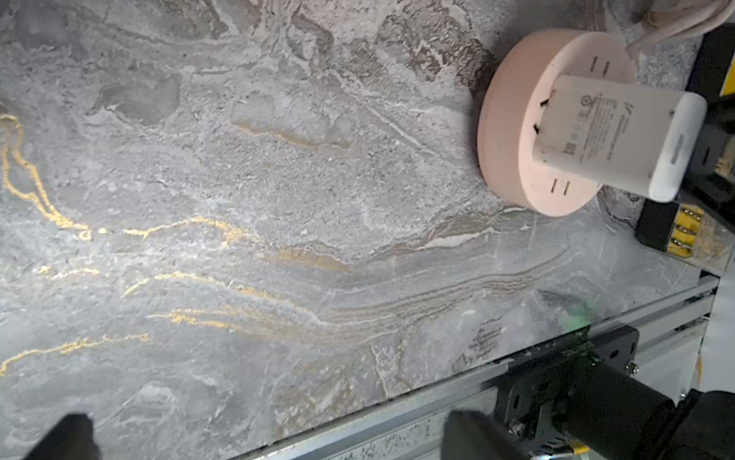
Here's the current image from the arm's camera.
| camera-to-point (524, 321) distance (millimetres) | 410 |
| point (101, 403) distance from viewpoint (millimetres) | 204 |
| which nearer point (395, 68) vs point (9, 178) | point (9, 178) |
| point (12, 274) camera distance (millimetres) | 164 |
| point (99, 88) depth value (millimetres) | 164 |
| point (252, 210) depth value (millimetres) | 224 |
| point (9, 178) ↔ point (12, 274) distance (millimetres) | 34 |
